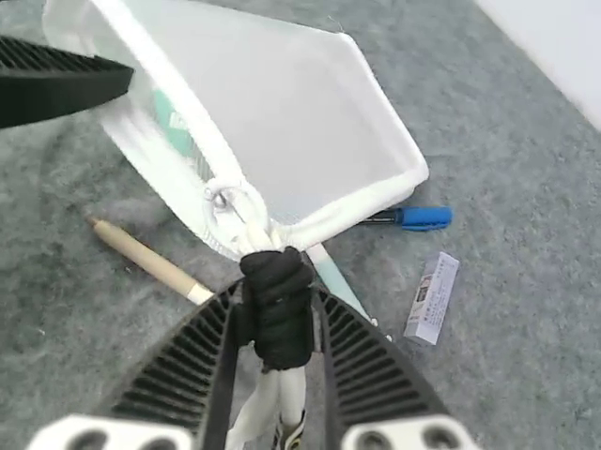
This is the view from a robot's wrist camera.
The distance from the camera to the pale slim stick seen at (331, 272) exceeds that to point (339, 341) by 16 cm.
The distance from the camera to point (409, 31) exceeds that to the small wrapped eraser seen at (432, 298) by 9 cm.
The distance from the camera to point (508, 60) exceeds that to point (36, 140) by 14 cm.
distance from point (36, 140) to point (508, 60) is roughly 38 cm
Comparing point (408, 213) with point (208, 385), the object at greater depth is point (408, 213).
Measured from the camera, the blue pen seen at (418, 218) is 30 cm away.
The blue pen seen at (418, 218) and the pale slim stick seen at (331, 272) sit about 8 cm from each other.
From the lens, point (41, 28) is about 28 cm away.
